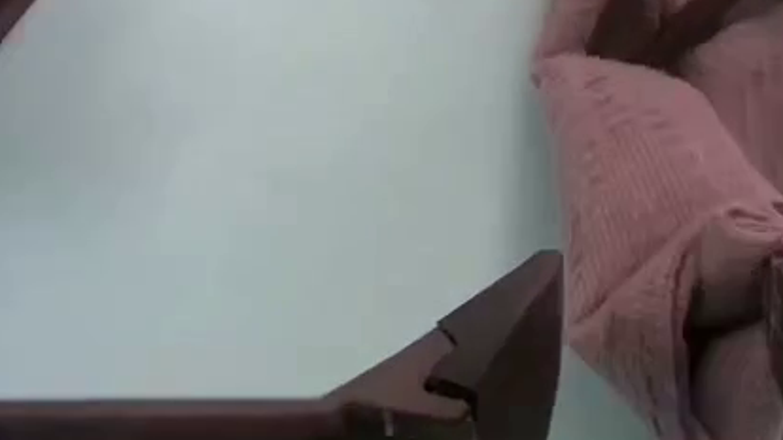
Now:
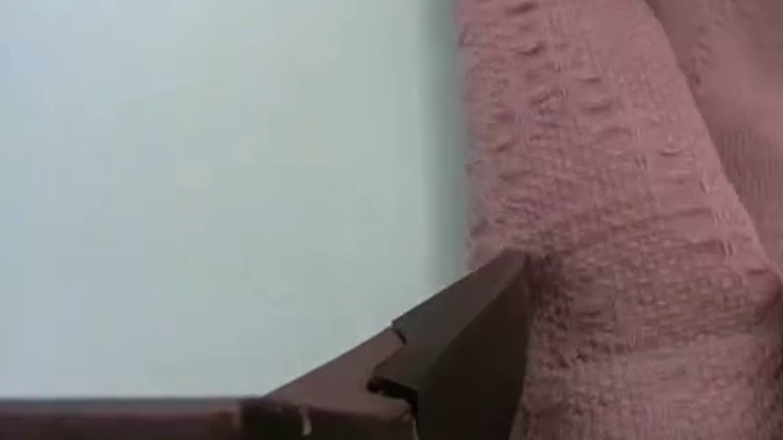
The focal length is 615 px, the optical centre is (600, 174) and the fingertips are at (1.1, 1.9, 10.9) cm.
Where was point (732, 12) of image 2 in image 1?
[755, 142]
